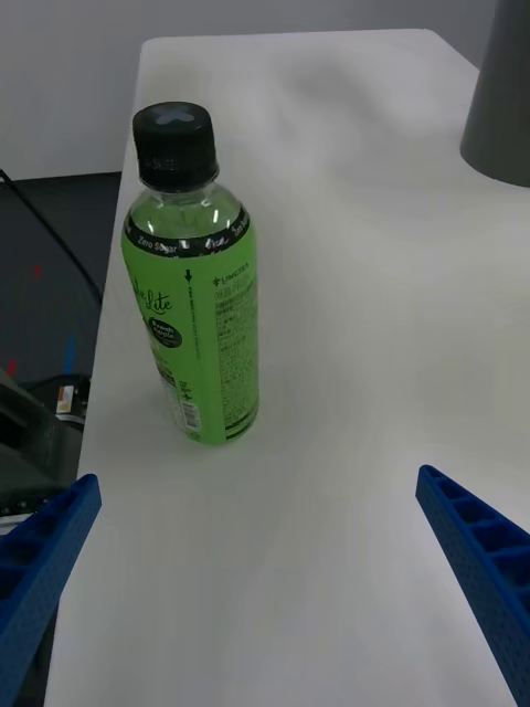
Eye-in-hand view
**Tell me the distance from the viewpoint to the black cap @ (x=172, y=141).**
15.6 centimeters

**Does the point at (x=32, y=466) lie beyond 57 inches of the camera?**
No

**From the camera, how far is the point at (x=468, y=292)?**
40.5 centimeters

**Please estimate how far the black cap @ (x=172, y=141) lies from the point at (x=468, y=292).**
33.8 centimeters

